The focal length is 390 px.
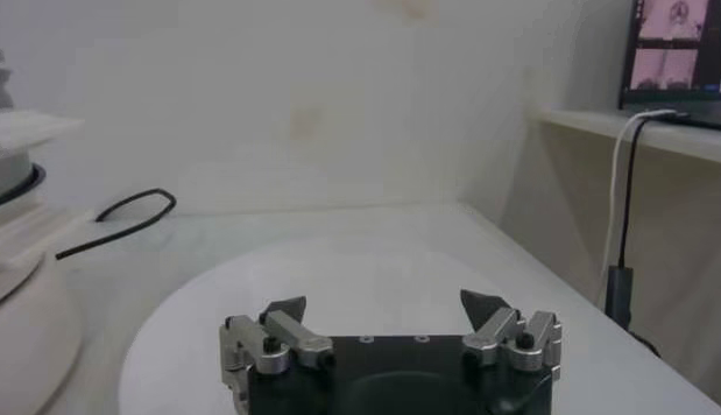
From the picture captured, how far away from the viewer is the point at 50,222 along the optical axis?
24.4 cm

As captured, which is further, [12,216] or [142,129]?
[142,129]

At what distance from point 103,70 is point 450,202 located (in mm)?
563

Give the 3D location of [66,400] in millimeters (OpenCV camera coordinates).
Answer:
(-213, 140, 278)

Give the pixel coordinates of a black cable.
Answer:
(134,230)

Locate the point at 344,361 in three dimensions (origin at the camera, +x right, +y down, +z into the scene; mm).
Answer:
(-6, 59, 147)

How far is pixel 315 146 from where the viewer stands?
0.612 m

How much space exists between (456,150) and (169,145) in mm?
455

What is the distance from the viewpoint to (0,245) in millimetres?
209

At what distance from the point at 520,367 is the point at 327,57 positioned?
527 millimetres

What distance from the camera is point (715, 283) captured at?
80.4cm

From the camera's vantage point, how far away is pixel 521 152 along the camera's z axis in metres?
0.680

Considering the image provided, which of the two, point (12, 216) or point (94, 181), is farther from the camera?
point (94, 181)

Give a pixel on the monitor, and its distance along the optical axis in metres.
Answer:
(683,43), 0.578 metres

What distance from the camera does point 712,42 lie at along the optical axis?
23.16 inches

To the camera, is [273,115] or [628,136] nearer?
[628,136]

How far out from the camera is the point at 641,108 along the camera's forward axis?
58.4cm

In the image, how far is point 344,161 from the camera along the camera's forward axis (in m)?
0.627

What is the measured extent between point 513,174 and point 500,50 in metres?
0.213
